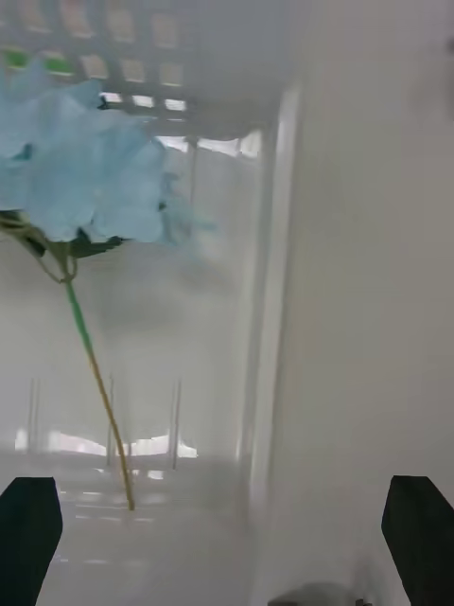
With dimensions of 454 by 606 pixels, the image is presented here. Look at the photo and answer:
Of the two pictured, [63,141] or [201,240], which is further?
[201,240]

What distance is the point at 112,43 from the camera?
0.215m

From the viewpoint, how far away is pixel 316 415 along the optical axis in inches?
12.01

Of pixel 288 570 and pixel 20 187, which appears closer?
pixel 20 187

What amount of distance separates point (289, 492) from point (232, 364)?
0.400 ft

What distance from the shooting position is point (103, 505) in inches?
11.37

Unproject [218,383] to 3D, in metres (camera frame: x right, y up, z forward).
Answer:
(-0.005, -0.064, 0.293)

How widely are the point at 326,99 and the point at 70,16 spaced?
0.187 m

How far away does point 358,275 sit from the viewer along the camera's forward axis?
0.983ft

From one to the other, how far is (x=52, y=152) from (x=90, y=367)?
0.573 feet

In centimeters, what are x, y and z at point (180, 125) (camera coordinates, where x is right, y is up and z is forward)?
(-3.3, 13.2, 27.4)

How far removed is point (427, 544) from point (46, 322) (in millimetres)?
270

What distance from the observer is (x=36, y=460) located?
11.27 inches

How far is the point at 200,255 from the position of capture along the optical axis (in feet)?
0.936

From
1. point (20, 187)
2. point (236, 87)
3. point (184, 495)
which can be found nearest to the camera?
point (20, 187)

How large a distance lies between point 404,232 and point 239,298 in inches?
5.70

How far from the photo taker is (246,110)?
0.279 meters

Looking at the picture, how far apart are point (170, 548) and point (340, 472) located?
0.486 ft

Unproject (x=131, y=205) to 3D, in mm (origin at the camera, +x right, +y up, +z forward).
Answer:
(-44, 46, 174)

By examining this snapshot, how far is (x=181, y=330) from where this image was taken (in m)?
0.288

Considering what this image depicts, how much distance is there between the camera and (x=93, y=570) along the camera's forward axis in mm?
233

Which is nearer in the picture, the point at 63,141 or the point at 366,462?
the point at 63,141

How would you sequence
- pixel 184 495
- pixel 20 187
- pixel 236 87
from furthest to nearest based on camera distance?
pixel 184 495 > pixel 236 87 > pixel 20 187
